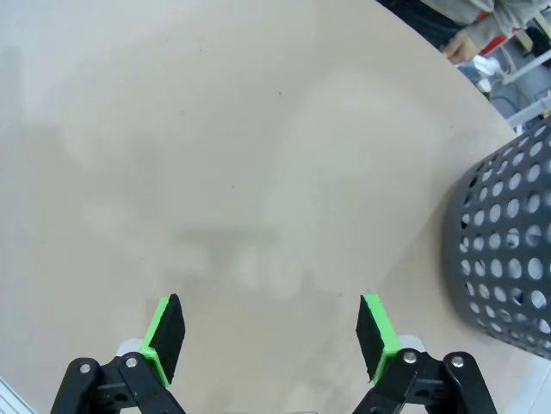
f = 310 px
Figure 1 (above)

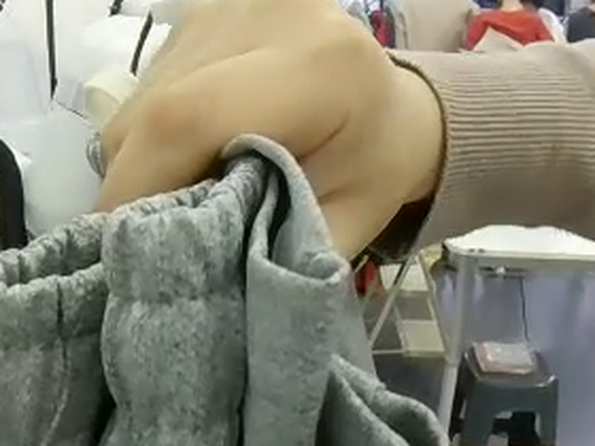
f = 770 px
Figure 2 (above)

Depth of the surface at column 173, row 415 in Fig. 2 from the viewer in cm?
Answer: About 10.5 cm
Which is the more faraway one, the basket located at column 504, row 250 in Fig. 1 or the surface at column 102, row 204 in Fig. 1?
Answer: The surface at column 102, row 204 in Fig. 1
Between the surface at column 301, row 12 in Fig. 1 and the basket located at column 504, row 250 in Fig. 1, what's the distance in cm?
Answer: About 29.7 cm
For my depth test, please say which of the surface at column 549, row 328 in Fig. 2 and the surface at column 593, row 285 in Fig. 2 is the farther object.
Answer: The surface at column 593, row 285 in Fig. 2
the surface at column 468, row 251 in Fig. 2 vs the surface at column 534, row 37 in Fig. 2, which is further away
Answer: The surface at column 534, row 37 in Fig. 2
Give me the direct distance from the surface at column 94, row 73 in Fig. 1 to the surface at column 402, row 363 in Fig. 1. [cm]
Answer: About 31.8 cm
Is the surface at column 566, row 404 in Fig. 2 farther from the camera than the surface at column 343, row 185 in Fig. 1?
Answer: Yes
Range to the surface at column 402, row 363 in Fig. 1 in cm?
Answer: About 8.5 cm
